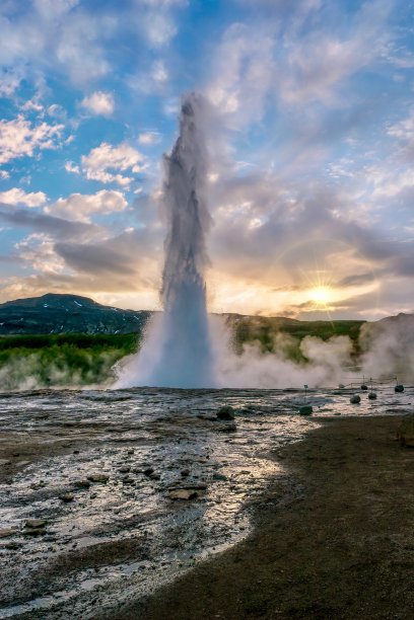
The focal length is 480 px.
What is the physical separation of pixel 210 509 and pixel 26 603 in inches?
125

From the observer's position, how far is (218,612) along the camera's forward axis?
4133mm

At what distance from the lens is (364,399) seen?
26.3m

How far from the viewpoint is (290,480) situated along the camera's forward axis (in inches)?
340

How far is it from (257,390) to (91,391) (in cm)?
1170

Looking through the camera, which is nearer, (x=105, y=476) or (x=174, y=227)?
(x=105, y=476)

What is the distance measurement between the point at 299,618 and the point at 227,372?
35688 millimetres

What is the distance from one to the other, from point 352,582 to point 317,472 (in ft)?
15.7

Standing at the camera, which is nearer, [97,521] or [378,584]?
[378,584]

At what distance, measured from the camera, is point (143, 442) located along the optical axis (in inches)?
531

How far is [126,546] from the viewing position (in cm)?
570

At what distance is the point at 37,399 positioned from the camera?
2978 centimetres

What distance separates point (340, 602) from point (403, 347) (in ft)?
182

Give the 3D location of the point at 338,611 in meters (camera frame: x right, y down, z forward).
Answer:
(1.12, 2.57, 4.06)

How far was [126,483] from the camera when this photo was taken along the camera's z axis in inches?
338

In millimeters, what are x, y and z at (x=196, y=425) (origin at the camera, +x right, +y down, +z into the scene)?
(-377, 4111, 16859)

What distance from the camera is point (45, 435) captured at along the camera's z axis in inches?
603

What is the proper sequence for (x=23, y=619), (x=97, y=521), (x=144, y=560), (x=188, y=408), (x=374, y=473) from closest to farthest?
(x=23, y=619) < (x=144, y=560) < (x=97, y=521) < (x=374, y=473) < (x=188, y=408)

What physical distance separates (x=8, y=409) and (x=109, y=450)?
1437 cm

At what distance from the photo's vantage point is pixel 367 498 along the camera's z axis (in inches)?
285

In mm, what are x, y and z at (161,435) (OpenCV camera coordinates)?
(-1400, 3885, 14773)

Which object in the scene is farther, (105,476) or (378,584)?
(105,476)

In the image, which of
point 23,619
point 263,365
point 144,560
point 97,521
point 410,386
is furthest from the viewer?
point 263,365
